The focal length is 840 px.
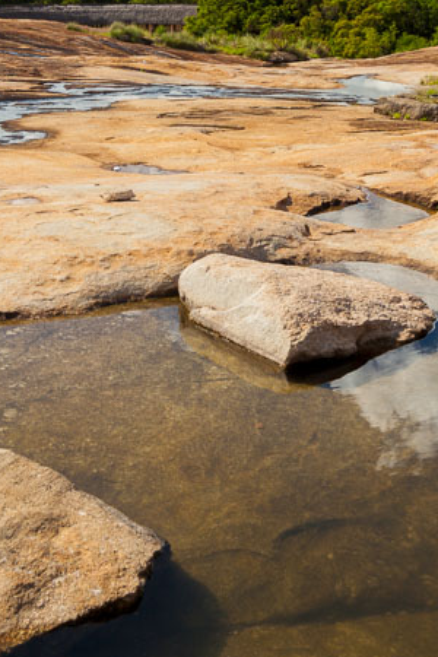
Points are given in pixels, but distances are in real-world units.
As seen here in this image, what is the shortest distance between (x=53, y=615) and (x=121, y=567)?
312 mm

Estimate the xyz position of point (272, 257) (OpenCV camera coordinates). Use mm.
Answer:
(449, -623, 7274)

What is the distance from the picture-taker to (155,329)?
6.05m

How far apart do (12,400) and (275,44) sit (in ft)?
169

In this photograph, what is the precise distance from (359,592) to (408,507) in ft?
2.23

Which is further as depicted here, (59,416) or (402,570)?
(59,416)

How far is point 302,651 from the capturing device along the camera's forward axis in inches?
121

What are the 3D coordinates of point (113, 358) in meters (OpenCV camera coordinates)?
(-0.70, 0.19, 5.48)

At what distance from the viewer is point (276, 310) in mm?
5525

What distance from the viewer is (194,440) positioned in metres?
4.50

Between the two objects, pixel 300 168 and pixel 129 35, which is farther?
pixel 129 35

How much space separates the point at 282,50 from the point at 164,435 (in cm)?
4654

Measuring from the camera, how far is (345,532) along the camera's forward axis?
3750 mm

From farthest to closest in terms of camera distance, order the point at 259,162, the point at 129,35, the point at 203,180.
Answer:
the point at 129,35 > the point at 259,162 > the point at 203,180

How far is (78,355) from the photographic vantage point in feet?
18.1

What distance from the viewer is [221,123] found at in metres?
17.6

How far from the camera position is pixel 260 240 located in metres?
7.38

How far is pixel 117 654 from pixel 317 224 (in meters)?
5.89

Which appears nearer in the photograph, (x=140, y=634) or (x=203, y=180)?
(x=140, y=634)

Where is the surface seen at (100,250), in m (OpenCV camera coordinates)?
(-1.02, -0.68, 7.10)

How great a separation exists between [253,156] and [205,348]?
767 cm

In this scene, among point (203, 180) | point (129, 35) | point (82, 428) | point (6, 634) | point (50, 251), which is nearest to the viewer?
point (6, 634)

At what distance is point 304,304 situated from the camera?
5529mm
